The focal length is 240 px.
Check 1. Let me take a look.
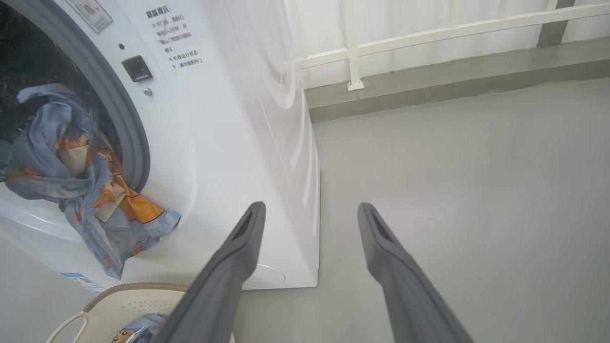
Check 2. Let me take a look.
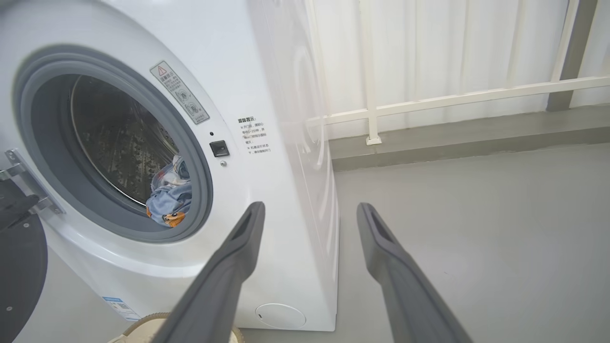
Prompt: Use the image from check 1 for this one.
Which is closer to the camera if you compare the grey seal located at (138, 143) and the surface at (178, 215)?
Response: The grey seal located at (138, 143) is the nearer one.

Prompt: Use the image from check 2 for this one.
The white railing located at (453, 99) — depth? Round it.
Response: The camera is 89 centimetres from the white railing located at (453, 99).

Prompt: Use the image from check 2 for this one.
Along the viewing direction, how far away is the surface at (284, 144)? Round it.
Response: Roughly 27 centimetres.

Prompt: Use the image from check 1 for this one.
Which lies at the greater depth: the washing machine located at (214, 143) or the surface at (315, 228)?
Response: the surface at (315, 228)

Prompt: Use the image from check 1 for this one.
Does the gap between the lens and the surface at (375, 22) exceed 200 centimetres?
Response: No

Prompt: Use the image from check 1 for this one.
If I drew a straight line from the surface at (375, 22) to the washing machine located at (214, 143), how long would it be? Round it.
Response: 81 centimetres or so.

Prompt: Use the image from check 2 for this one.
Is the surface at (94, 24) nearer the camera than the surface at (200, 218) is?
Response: Yes

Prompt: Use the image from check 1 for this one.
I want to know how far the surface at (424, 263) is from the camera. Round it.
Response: 45 centimetres, roughly.

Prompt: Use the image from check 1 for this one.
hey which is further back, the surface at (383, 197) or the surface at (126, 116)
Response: It would be the surface at (383, 197).

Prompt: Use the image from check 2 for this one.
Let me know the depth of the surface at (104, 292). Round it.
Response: It's roughly 52 centimetres from the lens.

